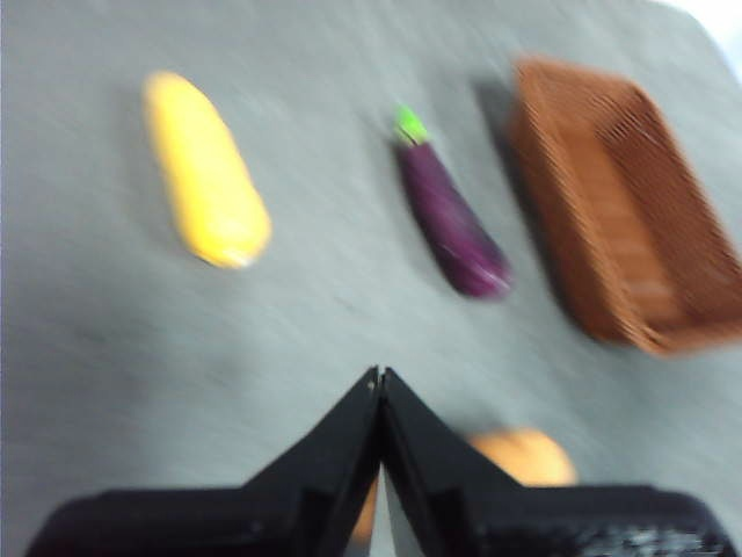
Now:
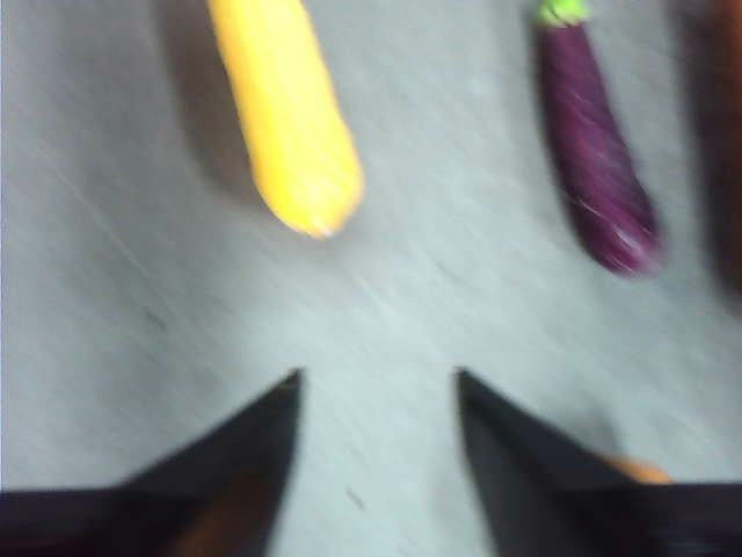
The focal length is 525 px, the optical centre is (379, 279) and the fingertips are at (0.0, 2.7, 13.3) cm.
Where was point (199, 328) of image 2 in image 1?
[131, 344]
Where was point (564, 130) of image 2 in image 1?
[426, 207]
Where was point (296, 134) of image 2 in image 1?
[214, 189]
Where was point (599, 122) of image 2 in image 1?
[449, 198]
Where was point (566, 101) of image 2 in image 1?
[423, 188]
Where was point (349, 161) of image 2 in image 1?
[257, 211]
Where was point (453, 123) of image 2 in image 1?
[342, 206]
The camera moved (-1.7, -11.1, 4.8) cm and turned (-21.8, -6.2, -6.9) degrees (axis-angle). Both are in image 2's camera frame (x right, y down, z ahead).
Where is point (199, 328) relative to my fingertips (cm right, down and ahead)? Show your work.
In image 1: (131, 344)
Lens distortion: small
Without the rotation = (131, 344) rotated by (21.8, 6.2, 6.9) degrees = (197, 115)
Shift in y = 115 − 328 = -213 px
Pixels from centre = 115 − 279 = -164 px
Depth = (focal length × move down − pixels from centre × move ahead) / shift = (525 × (-11.1) − (-164) × 4.8) / (-213) = (-5827.5 − (-787.2)) / (-213) = -5040.3 / (-213) = 23.7 cm
Right of the camera = (x − centre x) × depth / focal length = (199 − 379) × 23.7 / 525 = -8.1 cm
Down from the camera = (y − centre y) × depth / focal length = (328 − 279) × 23.7 / 525 = 2.2 cm
From the fingertips = (right, down, depth) − fingertips = (-8.1, 2.2, 23.7) − (0.0, 2.7, 13.3) = (-8.1, -0.5, 10.4) cm
If I closed now, would that point be between the fingertips? no
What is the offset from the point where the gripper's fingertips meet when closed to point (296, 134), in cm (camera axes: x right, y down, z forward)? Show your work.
In image 1: (214, 189)
Lens distortion: small
Without the rotation = (214, 189) rotated by (21.8, 6.2, 6.9) degrees = (281, -56)
Shift in y = -56 − 134 = -190 px
Pixels from centre = -56 − 279 = -335 px
Depth = (focal length × move down − pixels from centre × move ahead) / shift = (525 × (-11.1) − (-335) × 4.8) / (-190) = (-5827.5 − (-1608)) / (-190) = -4219.5 / (-190) = 22.2 cm
Right of the camera = (x − centre x) × depth / focal length = (296 − 379) × 22.2 / 525 = -3.5 cm
Down from the camera = (y − centre y) × depth / focal length = (134 − 279) × 22.2 / 525 = -6.1 cm
From the fingertips = (right, down, depth) − fingertips = (-3.5, -6.1, 22.2) − (0.0, 2.7, 13.3) = (-3.5, -8.8, 8.9) cm
If I closed now, would that point be between the fingertips? no
